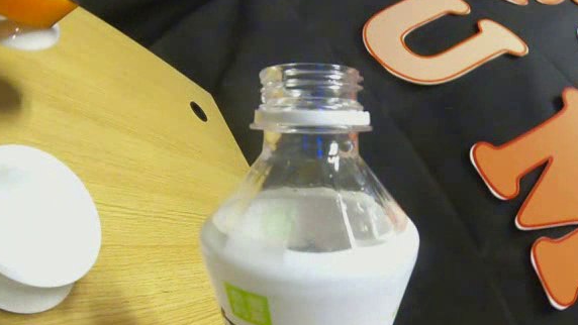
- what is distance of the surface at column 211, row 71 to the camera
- About 714 mm from the camera.
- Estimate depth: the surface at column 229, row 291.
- 68 mm from the camera.
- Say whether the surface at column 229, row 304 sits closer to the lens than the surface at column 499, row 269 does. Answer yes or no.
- yes
